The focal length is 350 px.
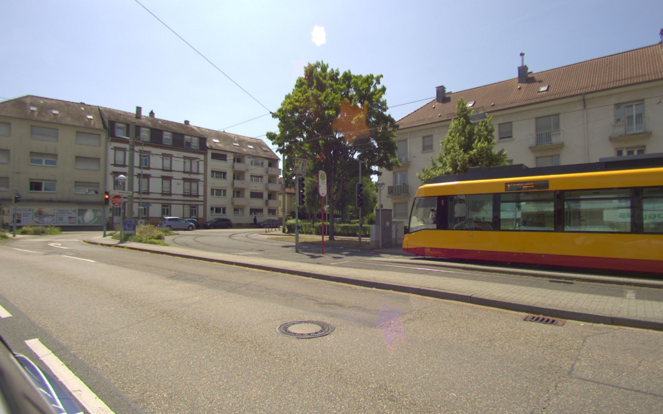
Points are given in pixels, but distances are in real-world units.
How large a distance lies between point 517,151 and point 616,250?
62.7 feet

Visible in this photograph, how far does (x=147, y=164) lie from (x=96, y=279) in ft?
148

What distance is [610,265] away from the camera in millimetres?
9843

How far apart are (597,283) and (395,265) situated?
547 centimetres

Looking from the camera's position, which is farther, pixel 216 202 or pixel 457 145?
pixel 216 202

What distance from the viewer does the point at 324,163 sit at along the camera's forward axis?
23.6 metres

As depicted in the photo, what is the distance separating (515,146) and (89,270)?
27.8 meters

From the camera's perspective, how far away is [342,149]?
896 inches

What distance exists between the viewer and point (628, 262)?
9614mm

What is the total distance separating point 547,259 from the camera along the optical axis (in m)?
10.8

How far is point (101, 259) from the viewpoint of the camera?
12488 mm

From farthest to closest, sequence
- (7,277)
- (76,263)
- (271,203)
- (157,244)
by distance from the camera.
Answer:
(271,203), (157,244), (76,263), (7,277)

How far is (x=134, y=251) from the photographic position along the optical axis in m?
15.8

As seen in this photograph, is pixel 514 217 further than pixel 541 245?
Yes

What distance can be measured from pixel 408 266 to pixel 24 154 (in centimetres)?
4709

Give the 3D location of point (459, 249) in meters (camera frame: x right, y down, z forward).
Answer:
(4.53, 1.46, 12.57)

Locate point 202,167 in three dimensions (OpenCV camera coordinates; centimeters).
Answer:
(-1963, -590, 5369)

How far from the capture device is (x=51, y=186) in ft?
147

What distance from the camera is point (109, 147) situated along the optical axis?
4474 centimetres

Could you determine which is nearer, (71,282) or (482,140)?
(71,282)

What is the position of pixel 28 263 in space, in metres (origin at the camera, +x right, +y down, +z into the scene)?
(-9.70, 1.76, 11.26)

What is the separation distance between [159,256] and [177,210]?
4023 cm

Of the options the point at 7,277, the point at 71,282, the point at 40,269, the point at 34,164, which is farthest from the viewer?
the point at 34,164
